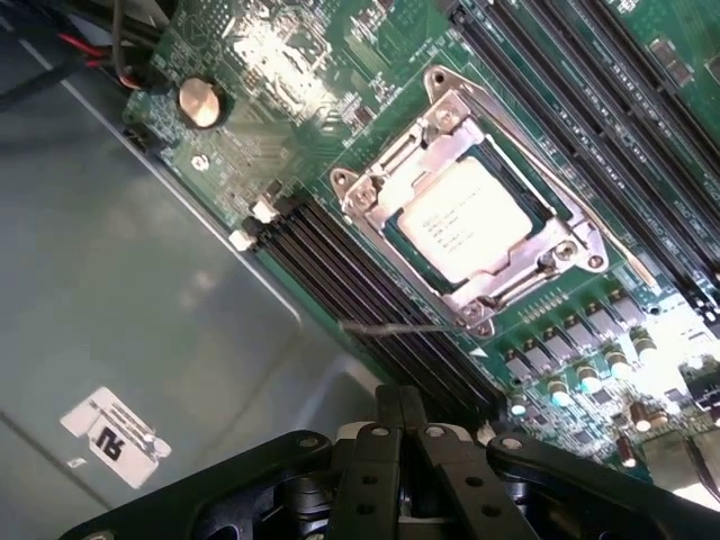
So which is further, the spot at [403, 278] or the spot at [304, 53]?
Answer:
spot at [403, 278]
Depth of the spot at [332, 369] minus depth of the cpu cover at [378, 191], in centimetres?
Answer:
3.6
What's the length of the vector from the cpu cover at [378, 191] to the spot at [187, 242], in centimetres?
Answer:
9.0
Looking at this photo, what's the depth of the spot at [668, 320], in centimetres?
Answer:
17.7
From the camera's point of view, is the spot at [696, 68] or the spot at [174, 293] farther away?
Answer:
spot at [174, 293]
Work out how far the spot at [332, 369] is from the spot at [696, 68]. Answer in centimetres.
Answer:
18.4
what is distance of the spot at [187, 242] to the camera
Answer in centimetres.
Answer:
20.0
